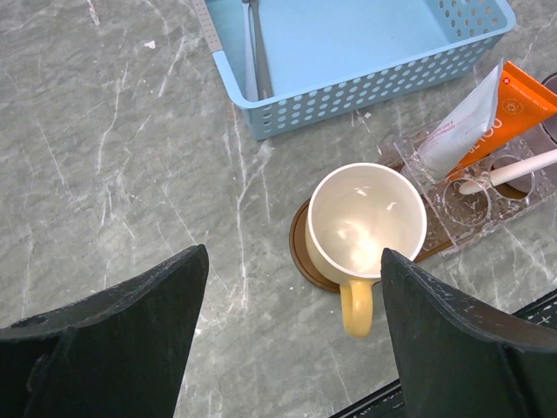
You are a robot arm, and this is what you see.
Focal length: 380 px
What distance is there between the surface at (x=124, y=242) and the surface at (x=459, y=363)? (Unit: millimetres) Leave out the unit.
355

What distance is there between the surface at (x=502, y=104) and the surface at (x=352, y=80)? (Unit: millimetres) Leave out the unit.
135

What distance is there between the surface at (x=137, y=253) and the surface at (x=72, y=278)? (Unit: millimetres) Leave out the unit.
61

Between the surface at (x=124, y=242) and the surface at (x=502, y=104), what's closest to the camera?
surface at (x=502, y=104)

please estimate depth for the surface at (x=352, y=80)
(Unit: millimetres) Leave out the unit.
339

i need the depth for the surface at (x=459, y=363)
(Unit: millimetres) Leave out the unit.
70

Is the surface at (x=483, y=182) in excess of 460 millimetres from the lens? Reply YES or NO.
NO

